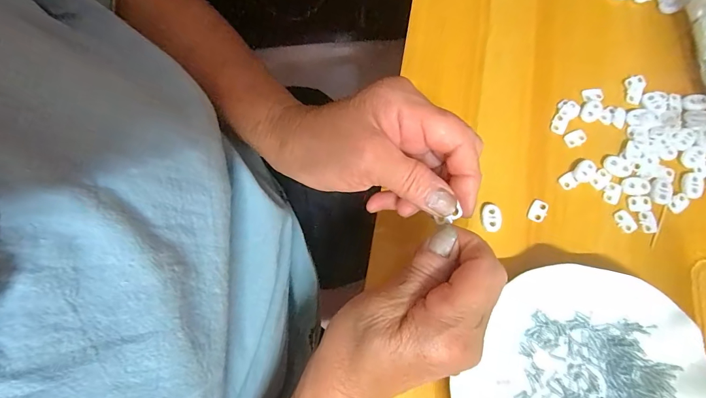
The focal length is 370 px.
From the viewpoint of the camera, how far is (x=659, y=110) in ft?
1.066

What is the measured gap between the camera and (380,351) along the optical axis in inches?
7.14

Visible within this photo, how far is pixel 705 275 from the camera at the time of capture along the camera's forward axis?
0.971ft

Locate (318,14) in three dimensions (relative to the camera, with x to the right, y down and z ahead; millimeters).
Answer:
(-73, -386, 772)

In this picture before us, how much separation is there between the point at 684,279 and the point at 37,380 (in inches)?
16.38

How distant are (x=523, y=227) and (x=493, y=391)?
0.417ft

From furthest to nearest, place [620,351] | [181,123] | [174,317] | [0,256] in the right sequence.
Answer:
[620,351]
[181,123]
[174,317]
[0,256]

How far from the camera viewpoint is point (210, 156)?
0.217 meters

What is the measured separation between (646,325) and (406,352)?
211 mm

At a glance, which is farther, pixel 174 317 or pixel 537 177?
pixel 537 177

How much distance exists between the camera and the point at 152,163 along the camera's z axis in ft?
0.617

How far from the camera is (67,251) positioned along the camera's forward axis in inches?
6.15

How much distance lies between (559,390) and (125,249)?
0.972 feet

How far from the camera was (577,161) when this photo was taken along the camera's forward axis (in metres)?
0.315

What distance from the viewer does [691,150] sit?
1.037 feet

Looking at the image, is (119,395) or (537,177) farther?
(537,177)

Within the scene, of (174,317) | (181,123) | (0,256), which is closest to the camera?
(0,256)

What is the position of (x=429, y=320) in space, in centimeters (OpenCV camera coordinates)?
(3.7, 5.9, 17.8)

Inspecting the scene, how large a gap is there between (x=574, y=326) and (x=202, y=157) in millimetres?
288

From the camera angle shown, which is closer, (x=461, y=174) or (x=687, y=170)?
(x=461, y=174)

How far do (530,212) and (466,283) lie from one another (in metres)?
0.149

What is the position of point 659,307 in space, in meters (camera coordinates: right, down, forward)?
(0.222, 0.079, 0.266)

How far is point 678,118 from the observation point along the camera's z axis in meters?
0.327
